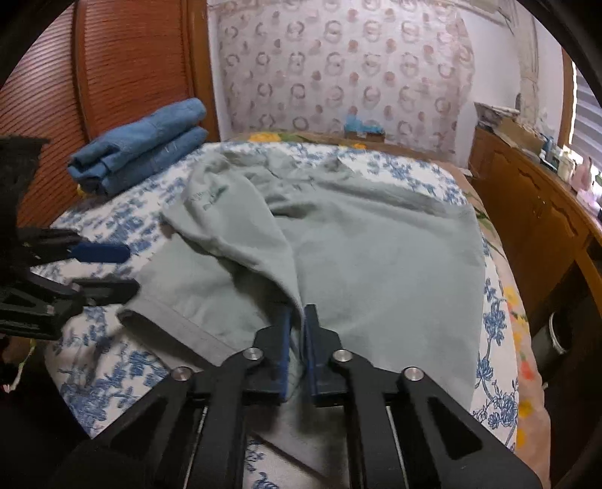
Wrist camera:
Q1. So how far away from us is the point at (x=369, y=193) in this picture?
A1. Roughly 0.236 m from the viewpoint.

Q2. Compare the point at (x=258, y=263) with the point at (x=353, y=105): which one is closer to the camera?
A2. The point at (x=258, y=263) is in front.

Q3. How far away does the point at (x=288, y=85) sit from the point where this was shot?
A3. I'd estimate 1.707 m.

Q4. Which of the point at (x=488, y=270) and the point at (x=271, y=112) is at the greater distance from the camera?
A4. the point at (x=271, y=112)

